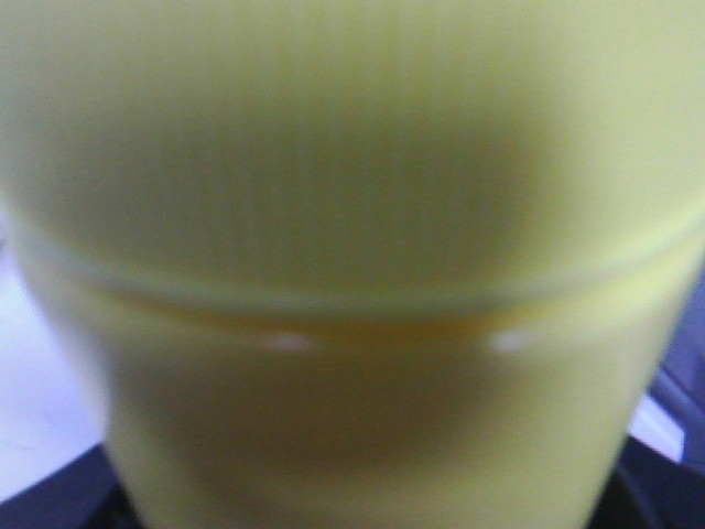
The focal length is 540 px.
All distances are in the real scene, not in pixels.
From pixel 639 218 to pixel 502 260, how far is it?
7.6cm

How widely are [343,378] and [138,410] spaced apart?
0.025 metres

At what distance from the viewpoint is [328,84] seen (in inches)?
6.10

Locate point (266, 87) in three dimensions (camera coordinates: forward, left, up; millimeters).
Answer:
(103, 16, 31)

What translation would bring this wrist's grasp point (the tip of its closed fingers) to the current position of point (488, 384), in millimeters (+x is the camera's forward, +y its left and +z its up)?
(17, -31, -1)

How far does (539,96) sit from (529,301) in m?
0.071

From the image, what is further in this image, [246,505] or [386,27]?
[386,27]

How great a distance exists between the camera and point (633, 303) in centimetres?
23.9

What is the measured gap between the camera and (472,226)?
0.103m

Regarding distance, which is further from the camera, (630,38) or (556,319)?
(556,319)

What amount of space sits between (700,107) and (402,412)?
0.162 m

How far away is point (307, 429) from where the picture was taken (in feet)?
0.269

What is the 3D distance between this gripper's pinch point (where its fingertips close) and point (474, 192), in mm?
60

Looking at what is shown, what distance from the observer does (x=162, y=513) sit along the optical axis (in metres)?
0.066

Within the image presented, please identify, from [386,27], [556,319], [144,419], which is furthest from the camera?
[556,319]

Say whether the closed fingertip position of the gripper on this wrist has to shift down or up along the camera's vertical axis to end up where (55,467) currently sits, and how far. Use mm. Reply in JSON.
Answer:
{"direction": "down", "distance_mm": 58}

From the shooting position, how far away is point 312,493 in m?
0.058

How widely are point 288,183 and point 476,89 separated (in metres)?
0.096

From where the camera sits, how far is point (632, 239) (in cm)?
22.7

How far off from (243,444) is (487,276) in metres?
0.121

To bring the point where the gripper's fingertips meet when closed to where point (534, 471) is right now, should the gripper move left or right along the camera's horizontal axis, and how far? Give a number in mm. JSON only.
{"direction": "right", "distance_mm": 21}

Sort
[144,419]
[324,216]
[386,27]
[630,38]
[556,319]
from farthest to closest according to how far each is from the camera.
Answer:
[556,319]
[630,38]
[386,27]
[324,216]
[144,419]

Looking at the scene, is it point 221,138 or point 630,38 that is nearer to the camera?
point 221,138

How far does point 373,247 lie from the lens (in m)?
0.092

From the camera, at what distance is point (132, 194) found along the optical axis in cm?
18.8

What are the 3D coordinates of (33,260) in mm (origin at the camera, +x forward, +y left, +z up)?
(235, 135, -4)

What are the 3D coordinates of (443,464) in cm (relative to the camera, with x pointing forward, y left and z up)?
(7.3, -1.3, -2.9)
